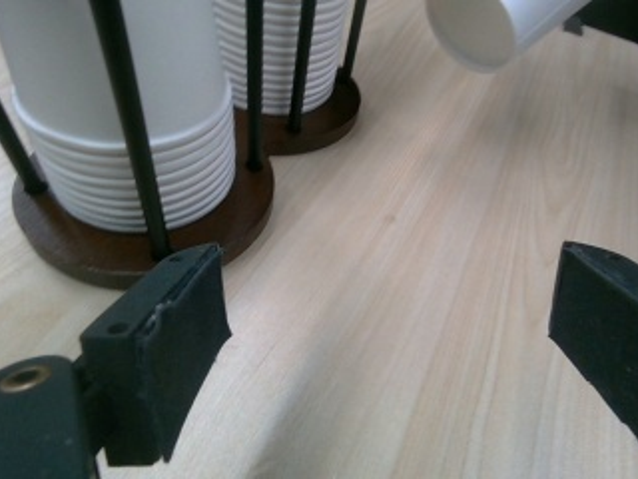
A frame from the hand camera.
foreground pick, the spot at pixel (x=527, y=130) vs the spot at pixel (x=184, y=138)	The spot at pixel (x=184, y=138).
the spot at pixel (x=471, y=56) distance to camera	0.217 meters.
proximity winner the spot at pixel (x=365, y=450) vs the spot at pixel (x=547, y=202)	The spot at pixel (x=365, y=450).
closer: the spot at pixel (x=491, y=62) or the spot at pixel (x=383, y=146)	The spot at pixel (x=491, y=62).
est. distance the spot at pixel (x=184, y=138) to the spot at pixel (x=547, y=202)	0.202 meters.
